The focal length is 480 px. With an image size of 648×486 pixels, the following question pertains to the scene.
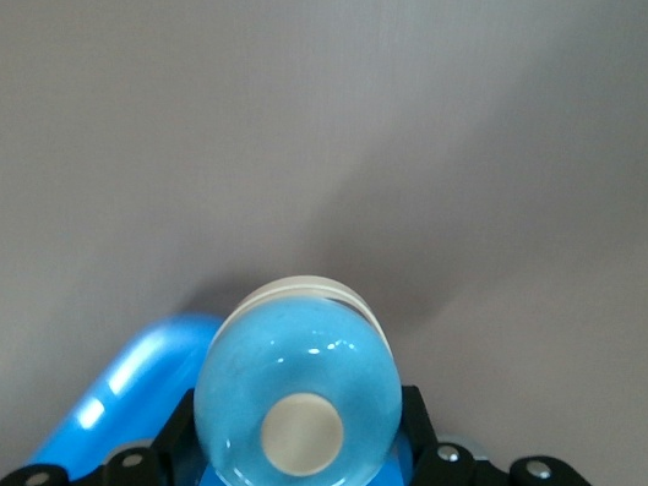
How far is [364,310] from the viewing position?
14.5cm

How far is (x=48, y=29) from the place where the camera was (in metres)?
0.211

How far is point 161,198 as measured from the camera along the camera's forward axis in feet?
0.723

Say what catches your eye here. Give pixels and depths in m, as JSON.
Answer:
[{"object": "blue bell", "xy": [303, 410], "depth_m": 0.114}]

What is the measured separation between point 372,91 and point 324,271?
85 millimetres

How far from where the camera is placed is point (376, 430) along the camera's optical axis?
0.121 m

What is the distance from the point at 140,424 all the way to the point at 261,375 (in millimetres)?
142

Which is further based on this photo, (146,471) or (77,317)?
(77,317)

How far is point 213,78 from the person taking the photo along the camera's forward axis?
0.696 ft

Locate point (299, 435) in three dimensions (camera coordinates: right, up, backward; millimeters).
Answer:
(-6, -46, -114)

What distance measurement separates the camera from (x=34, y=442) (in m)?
0.239

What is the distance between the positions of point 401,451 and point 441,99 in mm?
148

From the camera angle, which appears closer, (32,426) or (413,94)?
(413,94)

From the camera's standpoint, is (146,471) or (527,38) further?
(527,38)

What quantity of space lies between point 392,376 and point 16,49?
0.711ft

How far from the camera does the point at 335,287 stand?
0.150m

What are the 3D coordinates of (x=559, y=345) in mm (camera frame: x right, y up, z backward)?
(113, -49, -225)

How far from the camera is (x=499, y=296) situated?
22.2cm
